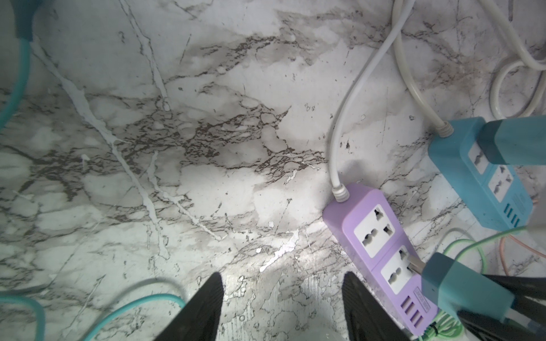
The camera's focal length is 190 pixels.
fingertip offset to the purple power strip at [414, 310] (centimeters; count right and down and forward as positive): (13.1, 10.6, 4.6)
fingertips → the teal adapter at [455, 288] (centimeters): 12.5
